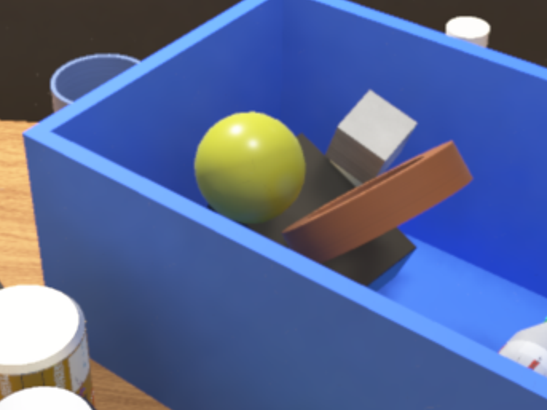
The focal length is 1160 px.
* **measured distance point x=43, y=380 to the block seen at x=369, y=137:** 0.26 meters.
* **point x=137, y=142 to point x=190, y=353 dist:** 0.16 meters.
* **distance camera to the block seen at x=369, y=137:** 0.74 meters.
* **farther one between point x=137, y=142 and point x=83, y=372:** Point x=137, y=142.
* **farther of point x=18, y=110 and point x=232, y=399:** Point x=18, y=110.
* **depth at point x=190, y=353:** 0.70 meters.
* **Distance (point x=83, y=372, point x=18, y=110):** 0.65 meters.
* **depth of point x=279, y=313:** 0.63 meters.
